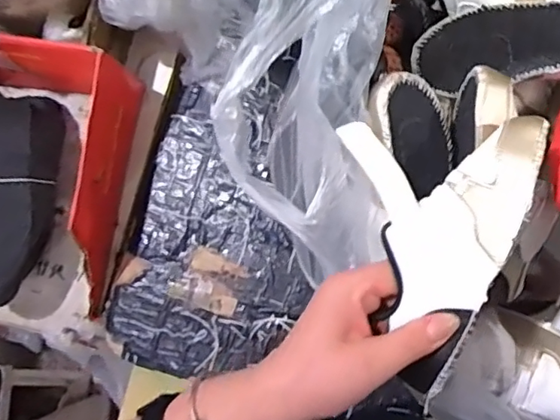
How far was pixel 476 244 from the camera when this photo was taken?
34.6 cm

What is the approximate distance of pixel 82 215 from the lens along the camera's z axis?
611mm

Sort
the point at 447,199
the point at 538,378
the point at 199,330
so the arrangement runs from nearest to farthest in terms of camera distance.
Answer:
1. the point at 447,199
2. the point at 538,378
3. the point at 199,330

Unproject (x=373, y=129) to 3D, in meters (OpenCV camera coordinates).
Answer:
(0.070, -0.059, 0.401)

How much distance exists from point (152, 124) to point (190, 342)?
27.1 cm

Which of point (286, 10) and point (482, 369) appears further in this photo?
point (482, 369)

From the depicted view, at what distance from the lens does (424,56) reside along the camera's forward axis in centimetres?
45.4

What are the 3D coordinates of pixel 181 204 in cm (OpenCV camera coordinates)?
(-11.0, -0.8, 66.8)

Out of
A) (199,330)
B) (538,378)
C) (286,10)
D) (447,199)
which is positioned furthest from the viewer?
(199,330)

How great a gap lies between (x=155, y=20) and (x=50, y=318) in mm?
370

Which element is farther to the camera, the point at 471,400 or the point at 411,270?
the point at 471,400

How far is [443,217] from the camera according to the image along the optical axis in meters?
0.36

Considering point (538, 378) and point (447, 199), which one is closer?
point (447, 199)

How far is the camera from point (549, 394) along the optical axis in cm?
44.7

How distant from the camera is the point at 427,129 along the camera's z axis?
0.41 metres

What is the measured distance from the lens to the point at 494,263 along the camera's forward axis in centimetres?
33.8

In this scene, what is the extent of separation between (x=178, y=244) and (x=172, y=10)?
0.859ft

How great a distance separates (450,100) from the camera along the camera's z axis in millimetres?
450

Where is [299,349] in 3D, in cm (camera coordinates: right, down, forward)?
(1.3, 8.1, 33.5)

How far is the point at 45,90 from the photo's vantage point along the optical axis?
2.464 feet

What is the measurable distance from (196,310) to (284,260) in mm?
110

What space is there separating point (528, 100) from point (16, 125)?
1.781 feet

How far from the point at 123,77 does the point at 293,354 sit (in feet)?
1.46
